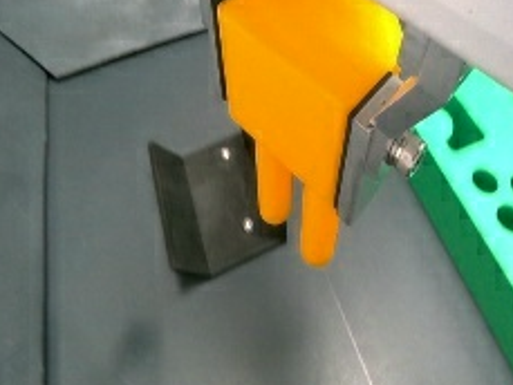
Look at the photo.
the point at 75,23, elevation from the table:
3.7 cm.
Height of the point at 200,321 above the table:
0.0 cm.
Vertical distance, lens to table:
29.5 cm.
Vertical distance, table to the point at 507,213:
4.1 cm.
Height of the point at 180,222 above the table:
2.5 cm.
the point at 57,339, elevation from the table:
0.0 cm.
